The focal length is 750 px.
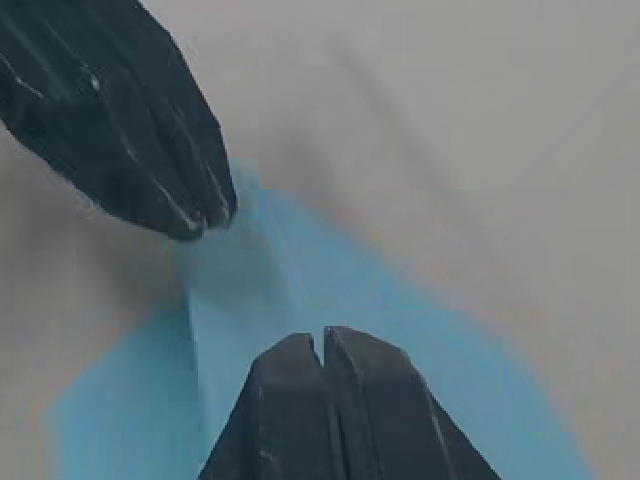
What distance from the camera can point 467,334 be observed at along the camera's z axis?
0.167 metres

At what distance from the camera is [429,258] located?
0.613 feet

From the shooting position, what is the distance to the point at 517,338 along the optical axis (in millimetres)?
167

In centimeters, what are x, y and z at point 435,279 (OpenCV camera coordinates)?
(2.7, 1.0, 18.1)

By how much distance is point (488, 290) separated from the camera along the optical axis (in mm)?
178

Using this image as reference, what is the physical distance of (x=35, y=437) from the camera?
0.497 ft

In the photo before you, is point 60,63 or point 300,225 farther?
point 300,225

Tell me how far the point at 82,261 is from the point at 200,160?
0.076 meters

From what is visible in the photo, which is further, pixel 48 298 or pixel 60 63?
pixel 48 298

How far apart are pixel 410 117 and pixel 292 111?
0.120ft

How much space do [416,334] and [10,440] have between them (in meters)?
0.091

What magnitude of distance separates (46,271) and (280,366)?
5.05 inches

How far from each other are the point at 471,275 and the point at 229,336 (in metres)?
0.061

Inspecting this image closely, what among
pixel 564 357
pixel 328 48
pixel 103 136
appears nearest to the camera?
pixel 103 136

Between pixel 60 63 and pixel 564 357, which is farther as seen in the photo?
pixel 564 357

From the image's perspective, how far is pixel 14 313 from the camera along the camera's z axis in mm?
178

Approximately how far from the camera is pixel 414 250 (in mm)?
189

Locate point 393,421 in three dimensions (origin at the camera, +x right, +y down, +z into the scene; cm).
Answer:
(0.7, 1.7, 7.1)

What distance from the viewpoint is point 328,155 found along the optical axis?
220 mm

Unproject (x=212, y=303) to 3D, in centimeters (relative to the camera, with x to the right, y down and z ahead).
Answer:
(-2.4, 1.5, 16.7)

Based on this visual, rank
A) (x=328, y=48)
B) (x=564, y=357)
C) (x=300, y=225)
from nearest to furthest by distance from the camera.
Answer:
(x=564, y=357), (x=300, y=225), (x=328, y=48)

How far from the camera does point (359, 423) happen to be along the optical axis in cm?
7.1

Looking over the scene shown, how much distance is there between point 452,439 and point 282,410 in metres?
0.016
